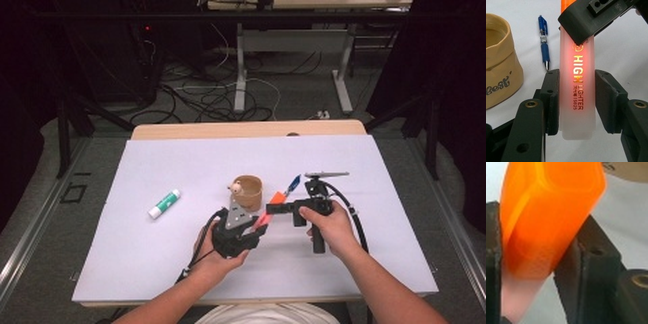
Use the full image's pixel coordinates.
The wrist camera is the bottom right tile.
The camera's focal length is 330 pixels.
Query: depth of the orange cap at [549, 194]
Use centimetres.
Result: Around 6.9 centimeters.
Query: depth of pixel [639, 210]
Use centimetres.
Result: Around 19.7 centimeters.
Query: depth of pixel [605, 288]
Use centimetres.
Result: Around 8.3 centimeters.
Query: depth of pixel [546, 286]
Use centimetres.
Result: Around 22.6 centimeters.
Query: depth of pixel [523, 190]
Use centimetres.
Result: Around 7.4 centimeters.
